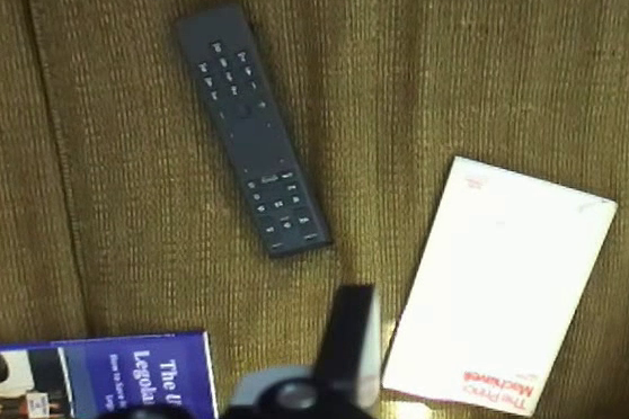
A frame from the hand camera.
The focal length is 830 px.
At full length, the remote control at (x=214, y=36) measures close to 6.8 in.
